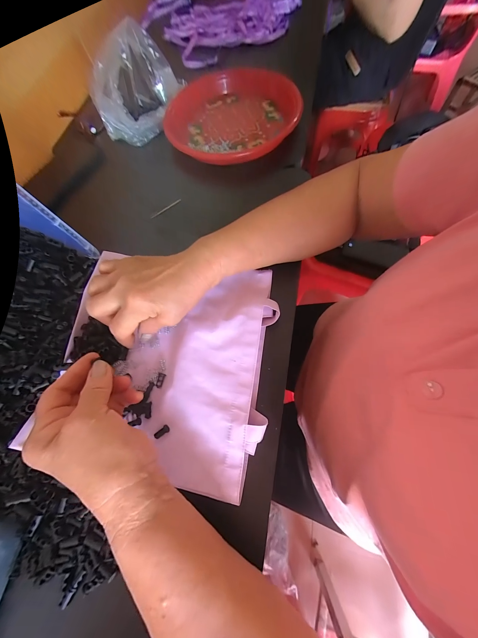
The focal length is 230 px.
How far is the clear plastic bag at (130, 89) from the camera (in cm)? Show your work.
Opposite edges: (101, 45), (159, 133)
Physical span ≈ 18.3 cm
Apparent span = sqrt((159 - 101)^2 + (133 - 45)^2) = 105 px
Depth = focal length * physical span / apparent span = 230 * 18.3 / 105 = 40.1 cm
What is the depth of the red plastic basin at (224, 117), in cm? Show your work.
Opposite edges: (163, 130), (303, 102)
Physical span ≈ 25.0 cm
Apparent span = sqrt((303 - 163)^2 + (130 - 102)^2) = 143 px
Depth = focal length * physical span / apparent span = 230 * 25.0 / 143 = 40.2 cm
